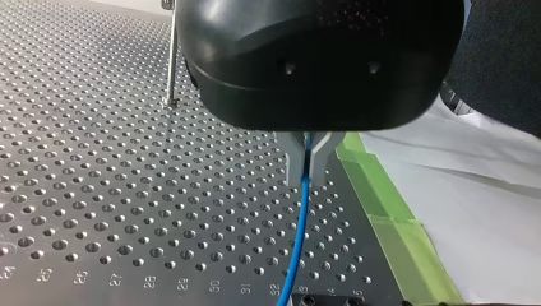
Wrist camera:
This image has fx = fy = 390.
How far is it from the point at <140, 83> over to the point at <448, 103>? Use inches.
Around 24.0 in.
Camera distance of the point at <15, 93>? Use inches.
About 15.5 in from the camera.
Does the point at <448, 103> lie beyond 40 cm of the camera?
yep
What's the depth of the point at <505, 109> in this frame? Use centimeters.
Around 71.0 cm.
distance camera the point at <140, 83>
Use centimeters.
I'd estimate 48.5 cm.
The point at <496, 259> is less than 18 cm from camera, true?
nope
